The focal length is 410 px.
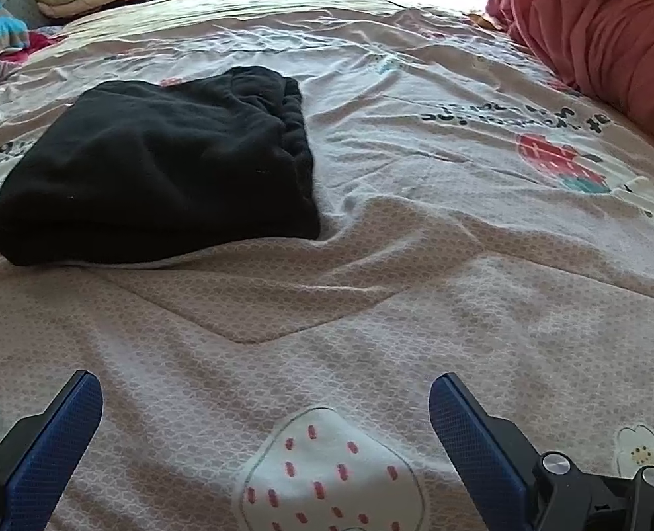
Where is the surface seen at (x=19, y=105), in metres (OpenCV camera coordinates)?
(-0.462, -0.252, 0.454)

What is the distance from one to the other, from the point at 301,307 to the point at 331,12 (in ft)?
2.440

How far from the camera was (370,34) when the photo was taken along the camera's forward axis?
1.970 ft

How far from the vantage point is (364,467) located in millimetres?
119

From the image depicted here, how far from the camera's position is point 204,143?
8.21 inches

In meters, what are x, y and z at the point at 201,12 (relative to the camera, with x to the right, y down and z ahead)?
(-0.337, -0.739, 0.969)

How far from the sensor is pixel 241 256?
204 millimetres

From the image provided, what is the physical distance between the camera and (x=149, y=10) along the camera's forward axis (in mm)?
1156

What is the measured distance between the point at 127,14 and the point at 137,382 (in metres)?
1.533

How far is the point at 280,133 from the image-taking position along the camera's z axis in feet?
0.674

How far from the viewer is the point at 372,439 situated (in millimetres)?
127

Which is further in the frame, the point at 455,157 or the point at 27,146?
the point at 27,146

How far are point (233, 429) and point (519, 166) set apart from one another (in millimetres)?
290

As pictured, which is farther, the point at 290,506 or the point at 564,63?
the point at 564,63

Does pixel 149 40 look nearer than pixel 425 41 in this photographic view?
No

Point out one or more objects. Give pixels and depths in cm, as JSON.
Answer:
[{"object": "black garment", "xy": [164, 168], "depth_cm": 20.0}]

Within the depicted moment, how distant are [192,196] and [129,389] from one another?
4.02 inches

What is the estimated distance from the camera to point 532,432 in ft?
0.435
